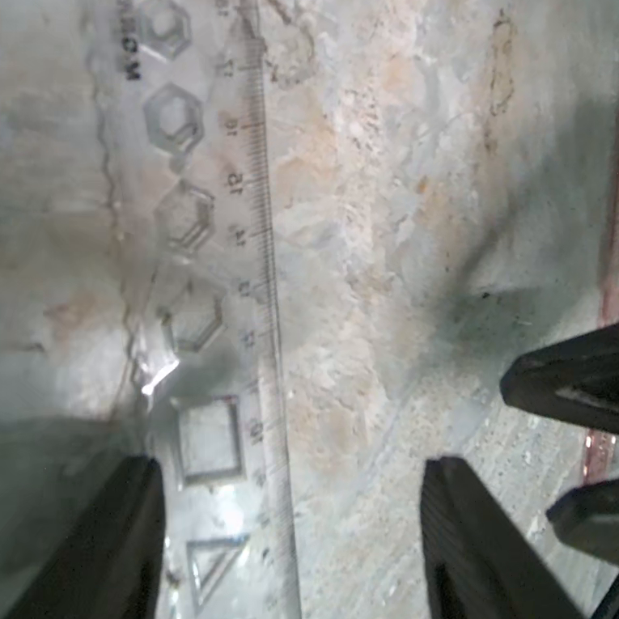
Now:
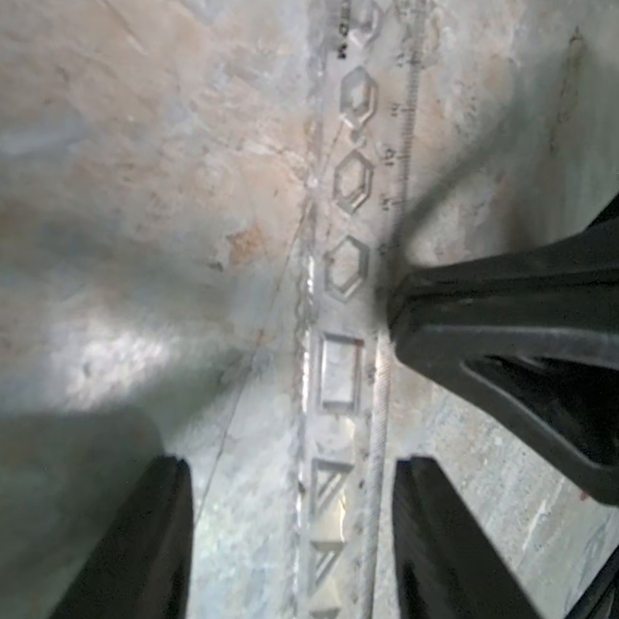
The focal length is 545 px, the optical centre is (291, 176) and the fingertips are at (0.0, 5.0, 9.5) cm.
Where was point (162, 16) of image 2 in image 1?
out of view
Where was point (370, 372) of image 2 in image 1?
[255, 429]
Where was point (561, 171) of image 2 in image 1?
[504, 168]
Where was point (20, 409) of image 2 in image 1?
out of view
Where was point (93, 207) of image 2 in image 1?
out of view
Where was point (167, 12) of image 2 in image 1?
out of view
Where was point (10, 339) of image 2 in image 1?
out of view
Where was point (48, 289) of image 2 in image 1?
out of view
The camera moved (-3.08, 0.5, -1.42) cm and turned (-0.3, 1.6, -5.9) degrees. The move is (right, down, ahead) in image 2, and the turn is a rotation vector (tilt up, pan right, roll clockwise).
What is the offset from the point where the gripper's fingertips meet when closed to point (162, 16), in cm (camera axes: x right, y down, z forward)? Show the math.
In image 1: out of view, so can't triangulate
Depth: about 8.3 cm
Right of the camera = (x - centre x) * depth / focal length = (162 - 291) * 8.3 / 545 = -2.0 cm
Down from the camera = (y - centre y) * depth / focal length = (16 - 176) * 8.3 / 545 = -2.4 cm
From the fingertips = (right, down, depth) - fingertips = (-2.0, -2.4, 8.3) - (0.0, 5.0, 9.5) = (-2.0, -7.4, -1.2) cm
Between the fingers? no
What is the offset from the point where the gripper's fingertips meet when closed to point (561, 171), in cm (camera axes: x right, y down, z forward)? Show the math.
In image 1: (504, 168)
Lens distortion: small
Corrected for the turn = (504, 168) rotated by (0.3, -1.6, 5.9) degrees = (487, 186)
Shift in x = 487 - 561 = -74 px
Pixels from centre = 487 - 291 = 196 px
Depth = (focal length * move right - pixels from centre * move ahead) / shift = (545 * (-3.08) - 196 * (-1.42)) / (-74) = (-1678.6 - (-278.32)) / (-74) = -1400.28 / (-74) = 18.9 cm
Right of the camera = (x - centre x) * depth / focal length = (561 - 291) * 18.9 / 545 = 9.4 cm
Down from the camera = (y - centre y) * depth / focal length = (171 - 176) * 18.9 / 545 = -0.2 cm
From the fingertips = (right, down, depth) - fingertips = (9.4, -0.2, 18.9) - (0.0, 5.0, 9.5) = (9.4, -5.2, 9.4) cm
Between the fingers? no
